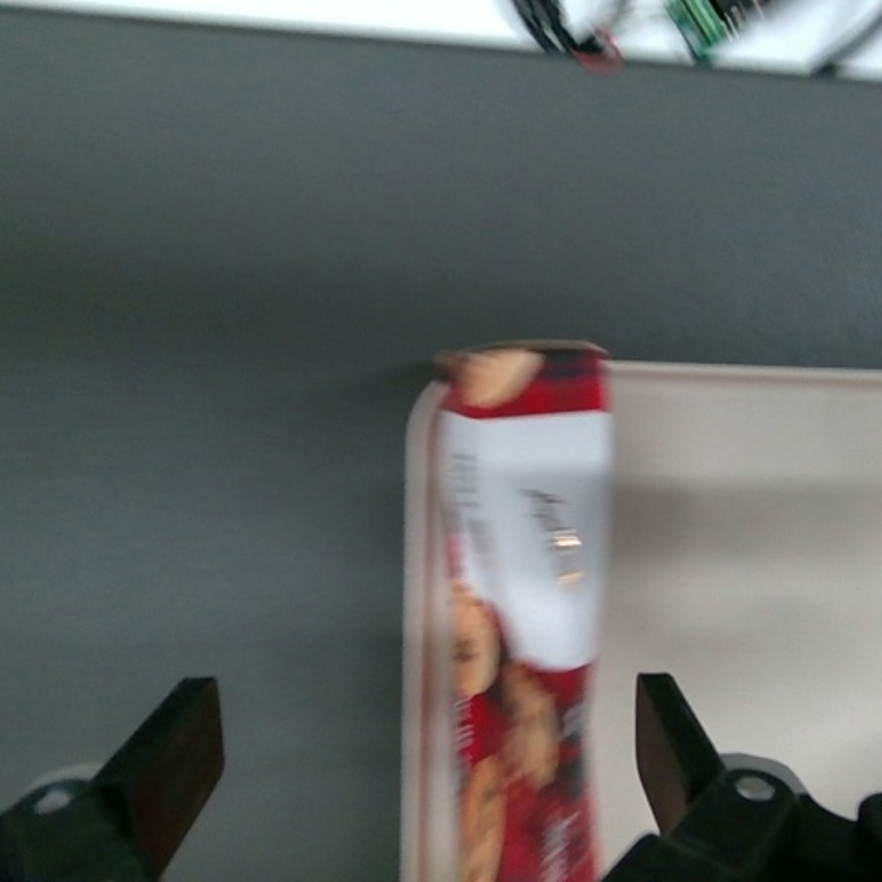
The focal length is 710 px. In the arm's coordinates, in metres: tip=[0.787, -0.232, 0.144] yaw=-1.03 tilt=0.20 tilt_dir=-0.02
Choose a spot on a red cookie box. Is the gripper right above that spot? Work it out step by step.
Red cookie box: pixel (528, 609)
Where the gripper would land: (410, 578)
Gap right in the picture ≈ 0.031 m
Gap up in the picture ≈ 0.007 m (measured in the arm's xy plane; from this camera angle, the point appears below the landing spot)
Picture right, in the arm's axes = (cos(yaw), sin(yaw)) = (cos(-1.03), sin(-1.03)) = (0.515, -0.857)
Picture up, in the arm's axes = (-sin(yaw), cos(yaw)) = (0.857, 0.515)
Move = gap right · picture right + gap up · picture up = 0.031 · (0.515, -0.857) + 0.007 · (0.857, 0.515) = (0.022, -0.023) m
New position = tip + move = (0.787, -0.232) + (0.022, -0.023) = (0.809, -0.255) m
Distance to move = √(0.022² + (-0.023)²) = 0.032 m
Lined up (within 0.02 m)? 0.032 ≥ 0.02, so no
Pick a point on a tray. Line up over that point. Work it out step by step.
Tray: pixel (803, 552)
Where the gripper would land: (410, 578)
Gap right in the picture ≈ 0.174 m
Gap up in the picture ≈ 0.006 m
Picture right, in the arm's axes = (cos(yaw), sin(yaw)) = (cos(-1.03), sin(-1.03)) = (0.515, -0.857)
Picture up, in the arm's axes = (-sin(yaw), cos(yaw)) = (0.857, 0.515)
Move = gap right · picture right + gap up · picture up = 0.174 · (0.515, -0.857) + 0.006 · (0.857, 0.515) = (0.095, -0.146) m
New position = tip + move = (0.787, -0.232) + (0.095, -0.146) = (0.882, -0.378) m
Distance to move = √(0.095² + (-0.146)²) = 0.174 m
Lined up already (within 0.02 m)? 0.174 ≥ 0.02, so no
